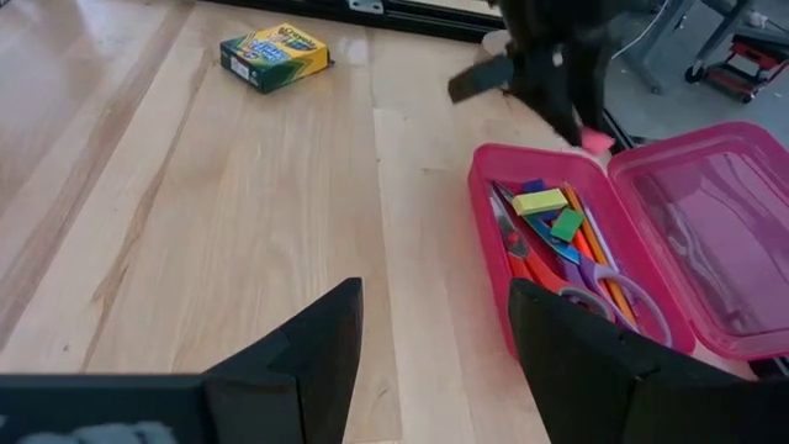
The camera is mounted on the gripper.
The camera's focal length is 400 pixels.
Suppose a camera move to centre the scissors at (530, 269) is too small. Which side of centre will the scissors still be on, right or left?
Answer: right
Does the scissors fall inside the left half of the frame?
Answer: no
